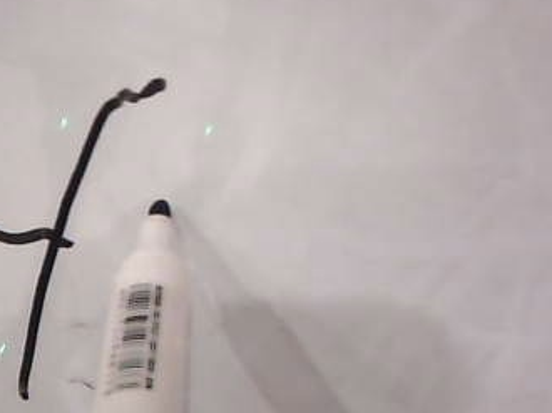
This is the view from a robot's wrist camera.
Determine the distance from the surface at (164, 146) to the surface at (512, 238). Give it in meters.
The actual distance between the surface at (164, 146) and the surface at (512, 238) is close to 0.072 m.
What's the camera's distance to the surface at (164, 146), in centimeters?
From the viewpoint of this photo, the surface at (164, 146) is 16.2 cm away.
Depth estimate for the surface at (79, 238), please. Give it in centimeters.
In this image, the depth of the surface at (79, 238) is roughly 17.2 cm.
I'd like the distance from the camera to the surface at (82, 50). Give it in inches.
The surface at (82, 50) is at a depth of 6.4 in.
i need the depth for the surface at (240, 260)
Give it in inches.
The surface at (240, 260) appears at a camera distance of 6.5 in.
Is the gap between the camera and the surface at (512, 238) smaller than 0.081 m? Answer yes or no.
No
